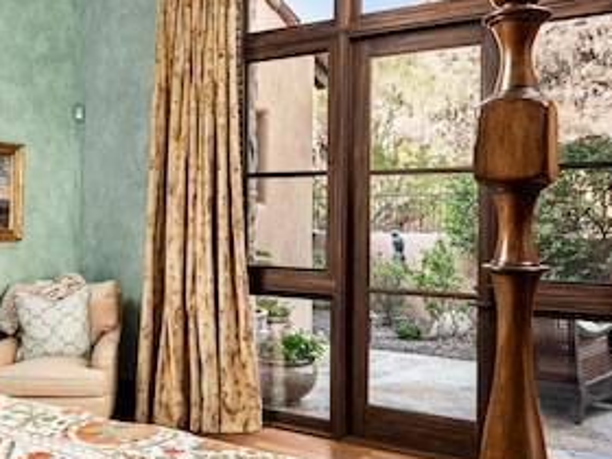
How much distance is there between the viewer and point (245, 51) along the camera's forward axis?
409 cm

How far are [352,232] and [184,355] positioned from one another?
1.23 metres

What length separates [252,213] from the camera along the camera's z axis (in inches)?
162

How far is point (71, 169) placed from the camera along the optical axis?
183 inches

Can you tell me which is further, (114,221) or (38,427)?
(114,221)

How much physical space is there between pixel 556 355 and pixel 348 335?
40.6 inches

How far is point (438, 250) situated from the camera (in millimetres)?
3596

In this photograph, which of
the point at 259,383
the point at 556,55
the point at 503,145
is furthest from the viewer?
the point at 259,383

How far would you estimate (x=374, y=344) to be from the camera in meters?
3.76

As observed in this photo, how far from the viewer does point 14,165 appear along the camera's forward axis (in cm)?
426

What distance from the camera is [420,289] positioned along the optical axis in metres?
3.63

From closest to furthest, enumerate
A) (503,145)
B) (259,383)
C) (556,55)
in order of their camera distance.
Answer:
(503,145)
(556,55)
(259,383)

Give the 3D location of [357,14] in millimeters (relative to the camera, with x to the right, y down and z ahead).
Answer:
(269, -1165, 3745)

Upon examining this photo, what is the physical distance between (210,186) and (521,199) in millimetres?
2793

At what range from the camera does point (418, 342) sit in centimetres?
366

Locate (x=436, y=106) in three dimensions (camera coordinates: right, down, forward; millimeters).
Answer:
(661, -639, 3610)

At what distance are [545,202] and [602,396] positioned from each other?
0.94 m

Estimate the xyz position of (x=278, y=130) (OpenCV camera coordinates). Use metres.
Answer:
(-0.17, -0.59, 4.06)

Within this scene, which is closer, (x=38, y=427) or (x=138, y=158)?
(x=38, y=427)

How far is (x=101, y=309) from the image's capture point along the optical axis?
417cm

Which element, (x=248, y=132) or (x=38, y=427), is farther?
(x=248, y=132)

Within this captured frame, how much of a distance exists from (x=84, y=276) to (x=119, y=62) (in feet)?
4.81

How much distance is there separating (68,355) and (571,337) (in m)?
2.71
